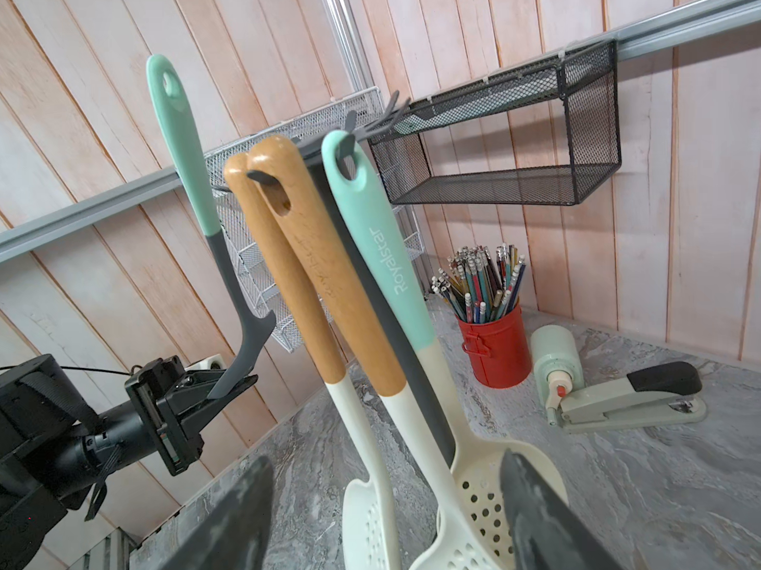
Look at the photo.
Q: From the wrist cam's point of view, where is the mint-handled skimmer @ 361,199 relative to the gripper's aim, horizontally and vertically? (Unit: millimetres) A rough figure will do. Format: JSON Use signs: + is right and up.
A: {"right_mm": -14, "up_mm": 48}
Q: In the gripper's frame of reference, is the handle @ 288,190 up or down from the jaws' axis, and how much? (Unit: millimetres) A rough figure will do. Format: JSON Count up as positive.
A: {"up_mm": 53}
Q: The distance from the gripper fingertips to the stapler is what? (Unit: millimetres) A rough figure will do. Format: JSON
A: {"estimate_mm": 434}
